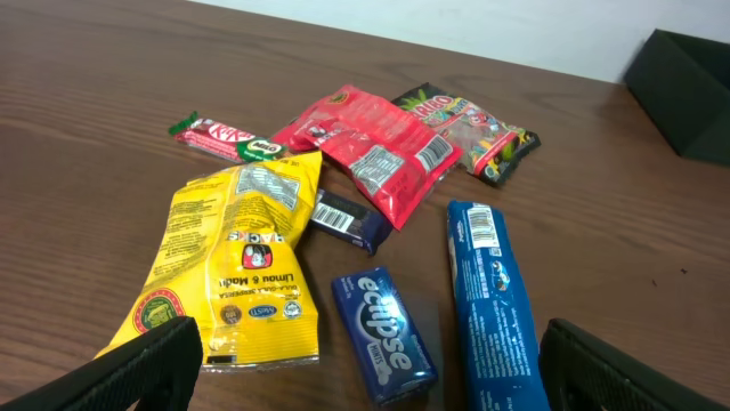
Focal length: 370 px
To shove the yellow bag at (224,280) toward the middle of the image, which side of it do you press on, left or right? Left
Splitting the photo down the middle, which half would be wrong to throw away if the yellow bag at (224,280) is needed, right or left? Left
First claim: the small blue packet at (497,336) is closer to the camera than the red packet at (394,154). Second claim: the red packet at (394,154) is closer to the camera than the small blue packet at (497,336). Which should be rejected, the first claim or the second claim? The second claim
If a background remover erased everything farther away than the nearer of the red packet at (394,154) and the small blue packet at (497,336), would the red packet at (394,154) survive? No
